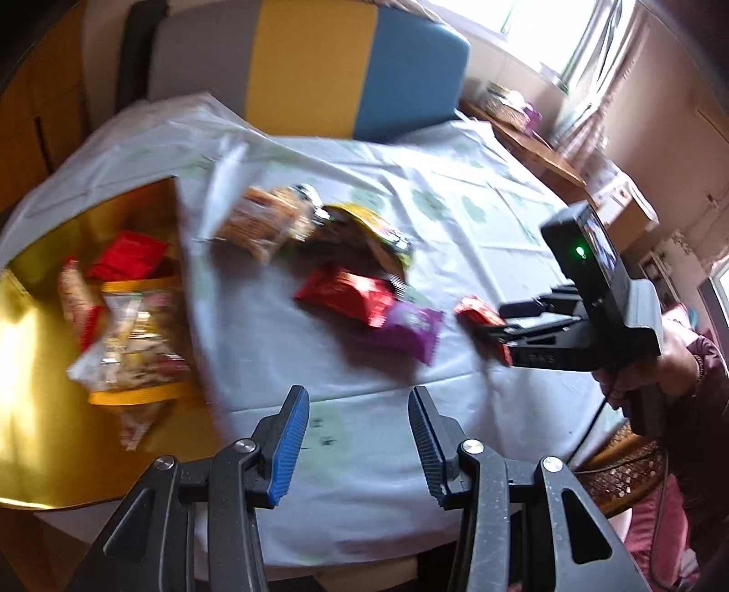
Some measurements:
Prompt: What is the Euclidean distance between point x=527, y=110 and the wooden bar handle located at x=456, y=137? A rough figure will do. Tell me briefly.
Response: I can't spot any wooden bar handle.

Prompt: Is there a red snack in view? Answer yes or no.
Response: yes

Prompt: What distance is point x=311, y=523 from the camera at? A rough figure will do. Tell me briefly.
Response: From where the picture was taken, point x=311, y=523 is about 15 cm away.

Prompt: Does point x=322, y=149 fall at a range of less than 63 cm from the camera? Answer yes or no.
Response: yes

